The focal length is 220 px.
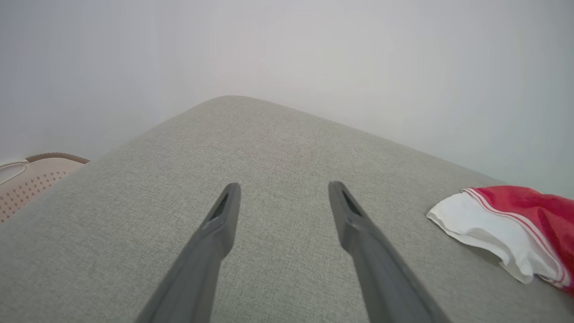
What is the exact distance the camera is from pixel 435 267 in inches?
8.47

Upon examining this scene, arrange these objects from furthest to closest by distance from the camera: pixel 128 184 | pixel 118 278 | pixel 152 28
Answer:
pixel 152 28, pixel 128 184, pixel 118 278

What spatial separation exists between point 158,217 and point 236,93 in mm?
531

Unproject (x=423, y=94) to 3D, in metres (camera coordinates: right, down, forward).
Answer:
(0.345, -0.156, 0.548)

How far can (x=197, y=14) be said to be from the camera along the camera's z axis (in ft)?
1.930

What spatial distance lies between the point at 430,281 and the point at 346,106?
0.483m

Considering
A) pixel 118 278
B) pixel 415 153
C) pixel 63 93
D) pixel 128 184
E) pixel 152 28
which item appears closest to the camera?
pixel 118 278

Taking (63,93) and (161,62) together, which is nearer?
(63,93)

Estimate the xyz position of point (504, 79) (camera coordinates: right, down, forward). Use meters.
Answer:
(0.507, -0.179, 0.487)

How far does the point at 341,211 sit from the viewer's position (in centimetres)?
8.3

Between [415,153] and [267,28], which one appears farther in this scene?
[267,28]

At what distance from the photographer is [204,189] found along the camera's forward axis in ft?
0.801

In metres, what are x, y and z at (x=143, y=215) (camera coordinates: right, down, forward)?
(-0.136, 0.057, 0.209)

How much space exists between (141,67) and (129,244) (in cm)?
67.5

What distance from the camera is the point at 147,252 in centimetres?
18.4

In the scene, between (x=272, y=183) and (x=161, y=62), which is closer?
(x=272, y=183)

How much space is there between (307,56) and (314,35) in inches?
2.03

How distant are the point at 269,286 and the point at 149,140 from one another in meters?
0.256

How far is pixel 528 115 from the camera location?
1.672 feet

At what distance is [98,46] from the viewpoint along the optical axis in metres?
0.537

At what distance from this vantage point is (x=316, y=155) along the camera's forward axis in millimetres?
334

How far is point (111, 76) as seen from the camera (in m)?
0.598

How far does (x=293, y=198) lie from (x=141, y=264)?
0.154 meters
